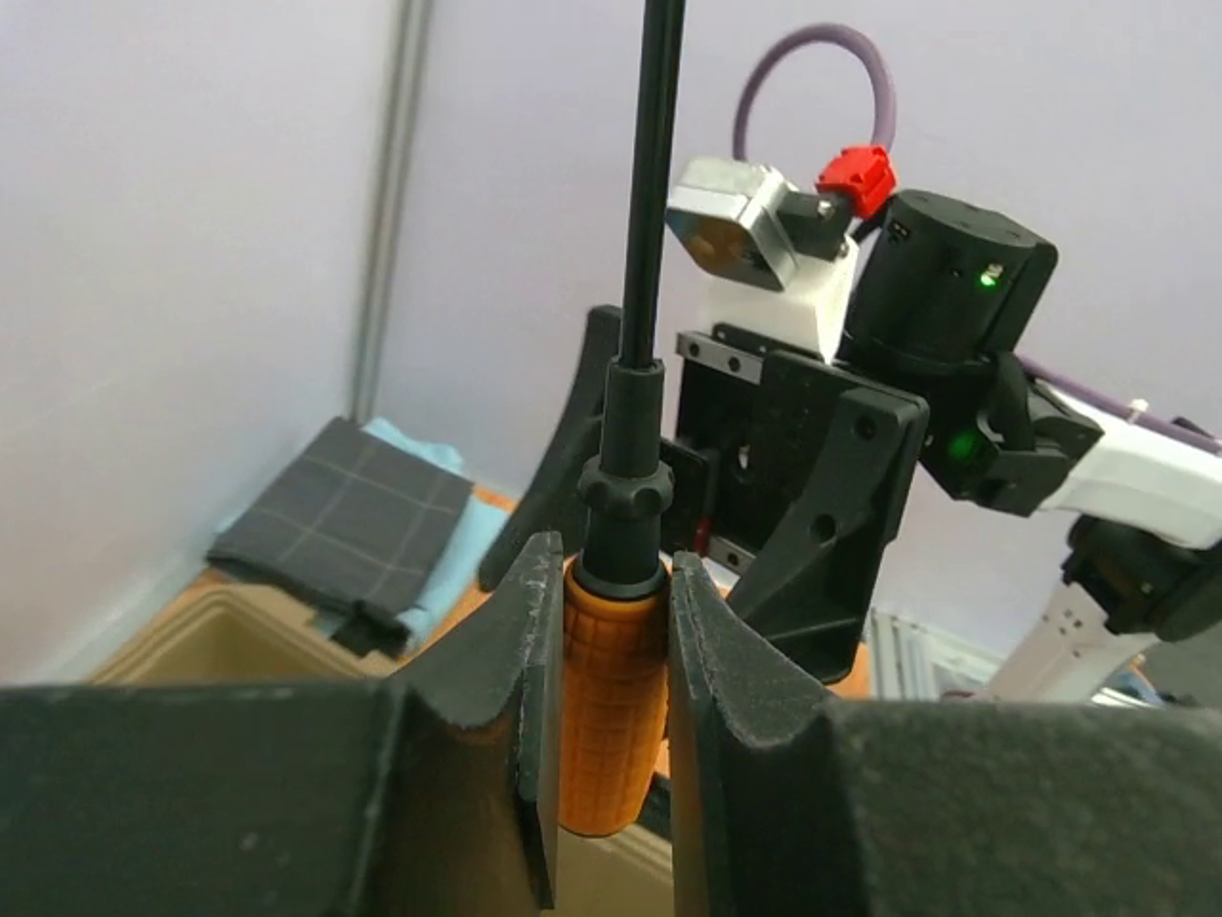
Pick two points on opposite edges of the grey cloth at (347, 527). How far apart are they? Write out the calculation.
Actual span ≈ 19.0 cm
Edges: (267, 487), (431, 569)
Apparent span = √((431 − 267)² + (569 − 487)²) = 183 px
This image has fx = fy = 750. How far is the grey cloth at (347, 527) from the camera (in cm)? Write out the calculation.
Depth = focal length × actual span / apparent span = 750 × 19.0 / 183 = 77.9 cm
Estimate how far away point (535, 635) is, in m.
0.10
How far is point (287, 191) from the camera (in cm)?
67.2
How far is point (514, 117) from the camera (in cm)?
78.0
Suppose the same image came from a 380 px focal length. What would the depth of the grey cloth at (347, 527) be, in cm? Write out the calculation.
Depth = focal length × actual span / apparent span = 380 × 19.0 / 183 = 39.5 cm
